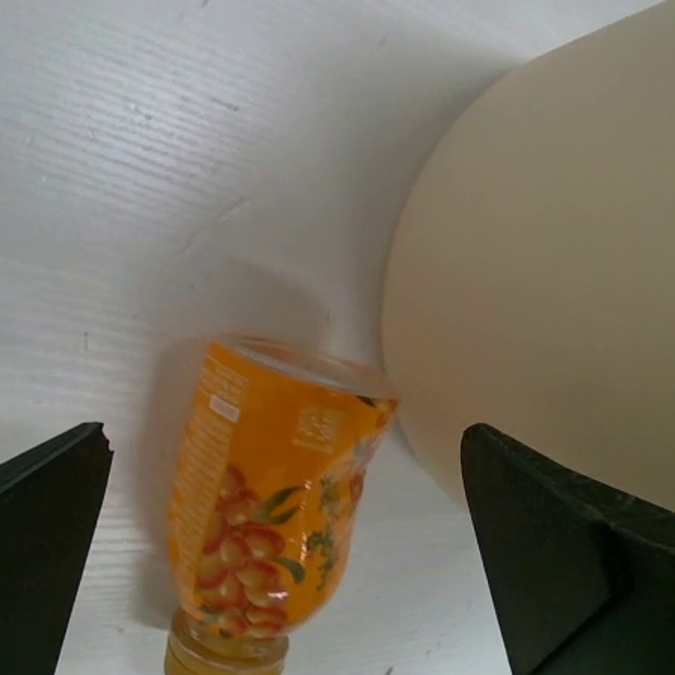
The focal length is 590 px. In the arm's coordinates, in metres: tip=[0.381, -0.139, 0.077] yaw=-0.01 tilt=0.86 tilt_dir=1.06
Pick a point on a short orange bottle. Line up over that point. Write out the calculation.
Short orange bottle: pixel (287, 423)
Going straight down, the gripper lands at: (268, 428)
Offset right in the image: about 0.005 m
Offset up in the image: about 0.001 m
Image right, in the arm's axes = (cos(yaw), sin(yaw)) = (cos(-0.01), sin(-0.01)) = (1.000, -0.010)
Image up, in the arm's axes = (-sin(yaw), cos(yaw)) = (0.010, 1.000)
Move = offset right * image right + offset up * image up = 0.005 * (1.000, -0.010) + 0.001 * (0.010, 1.000) = (0.005, 0.001) m
Goal = tip + move = (0.381, -0.139) + (0.005, 0.001) = (0.386, -0.138) m
Length of the move = sqrt(0.005^2 + 0.001^2) = 0.005 m
Lined up before moving (within 0.02 m)? 0.005 < 0.02, so yes
